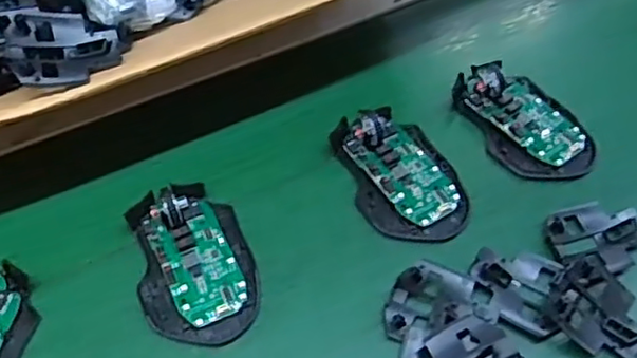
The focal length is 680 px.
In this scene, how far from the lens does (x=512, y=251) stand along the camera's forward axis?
0.447 meters

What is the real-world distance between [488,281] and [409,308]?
2.12 inches

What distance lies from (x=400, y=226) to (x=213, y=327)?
0.463ft

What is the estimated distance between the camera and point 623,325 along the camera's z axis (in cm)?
41.2

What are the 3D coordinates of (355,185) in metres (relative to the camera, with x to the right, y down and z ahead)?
(0.027, 0.005, 0.489)

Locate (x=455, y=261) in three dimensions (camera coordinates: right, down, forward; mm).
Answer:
(91, 54, 450)

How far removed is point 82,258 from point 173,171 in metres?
0.089

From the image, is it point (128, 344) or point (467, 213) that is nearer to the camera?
point (128, 344)

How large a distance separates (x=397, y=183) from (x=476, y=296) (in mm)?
97

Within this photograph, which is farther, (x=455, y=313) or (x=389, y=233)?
(x=389, y=233)

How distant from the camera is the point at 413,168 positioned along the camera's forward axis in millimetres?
488

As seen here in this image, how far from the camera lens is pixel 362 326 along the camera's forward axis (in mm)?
429

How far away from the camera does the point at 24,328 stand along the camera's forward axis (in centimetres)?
42.5

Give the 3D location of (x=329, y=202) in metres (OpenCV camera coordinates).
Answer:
(0.008, 0.017, 0.485)

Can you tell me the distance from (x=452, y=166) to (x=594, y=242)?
11.0cm

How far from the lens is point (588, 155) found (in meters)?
0.493

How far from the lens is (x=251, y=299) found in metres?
0.434

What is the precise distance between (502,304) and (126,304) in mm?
237

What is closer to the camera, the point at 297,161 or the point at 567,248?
the point at 567,248

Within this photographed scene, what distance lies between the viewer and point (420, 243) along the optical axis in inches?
18.01

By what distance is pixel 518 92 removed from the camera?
0.528 metres
